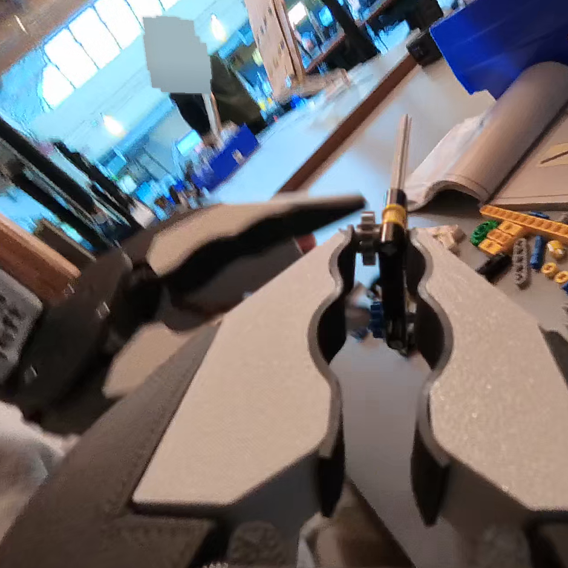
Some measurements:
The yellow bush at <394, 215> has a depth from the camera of 140 mm.
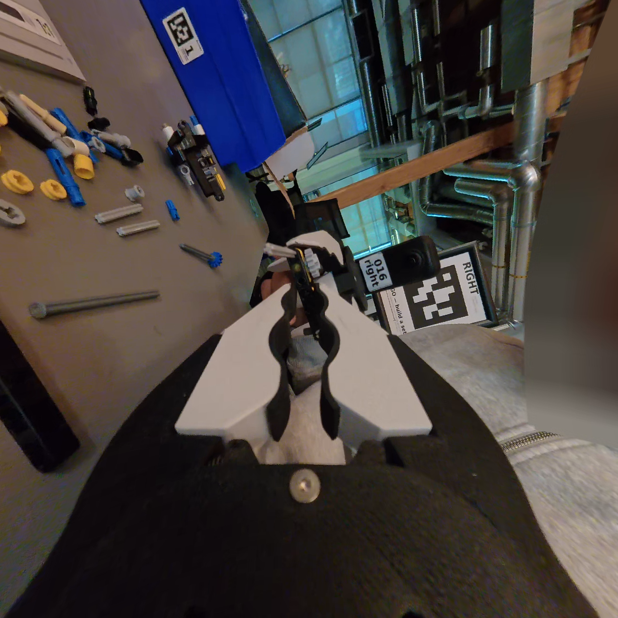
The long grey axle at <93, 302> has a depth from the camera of 108 mm.
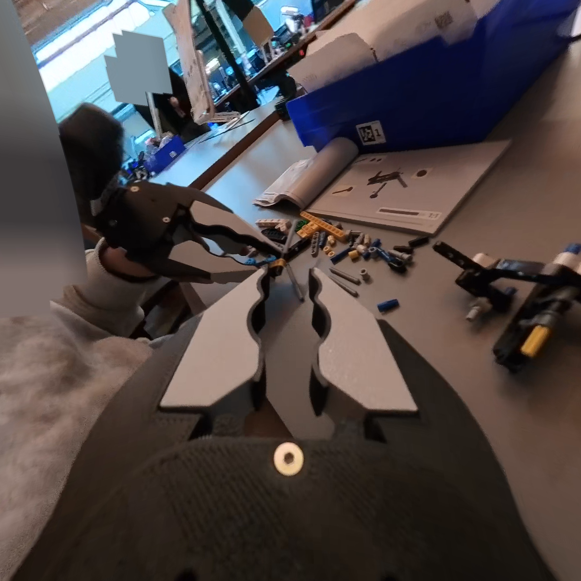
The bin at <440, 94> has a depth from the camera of 242 mm.
